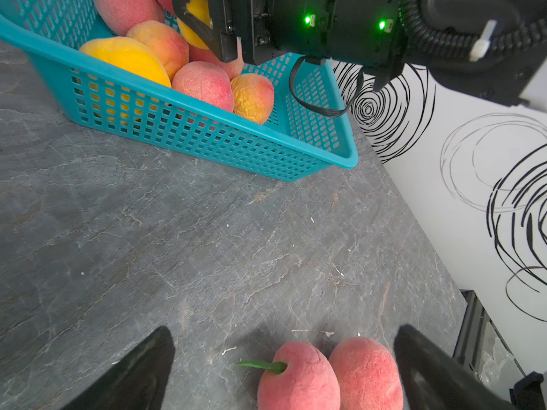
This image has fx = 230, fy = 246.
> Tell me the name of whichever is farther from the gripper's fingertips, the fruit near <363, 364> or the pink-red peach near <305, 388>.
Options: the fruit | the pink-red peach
the fruit
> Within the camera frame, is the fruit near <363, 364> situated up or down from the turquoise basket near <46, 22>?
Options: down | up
down
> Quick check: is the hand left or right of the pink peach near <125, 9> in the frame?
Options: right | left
right
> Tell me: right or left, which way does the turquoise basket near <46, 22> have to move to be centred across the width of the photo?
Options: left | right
right
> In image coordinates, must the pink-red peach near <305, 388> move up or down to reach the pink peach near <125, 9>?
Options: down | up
up
